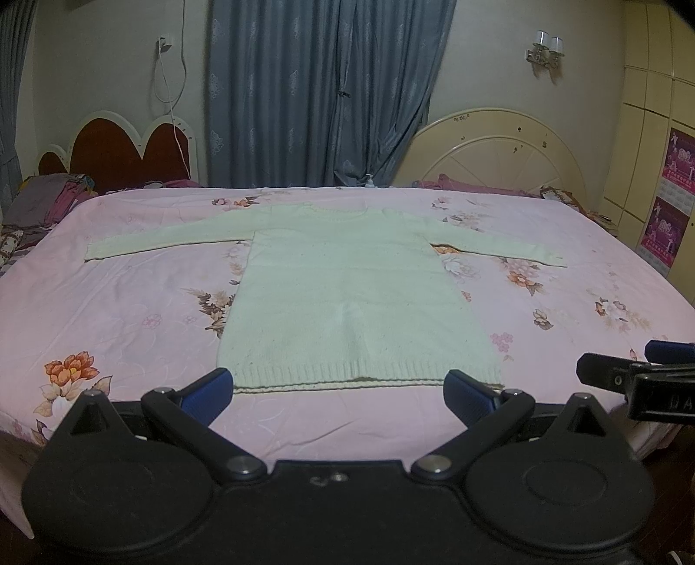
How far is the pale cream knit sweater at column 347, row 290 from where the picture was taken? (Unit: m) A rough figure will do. It's roughly 0.49 m from the lens.
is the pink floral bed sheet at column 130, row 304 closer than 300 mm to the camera no
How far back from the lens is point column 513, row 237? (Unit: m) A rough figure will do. About 0.72 m.
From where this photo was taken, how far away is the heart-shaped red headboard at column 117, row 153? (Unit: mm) It's 1534 mm away.
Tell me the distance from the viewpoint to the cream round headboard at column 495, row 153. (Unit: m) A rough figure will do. Somewhere near 1.86 m.
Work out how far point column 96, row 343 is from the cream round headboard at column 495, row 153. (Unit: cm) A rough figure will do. They're about 230 cm apart.
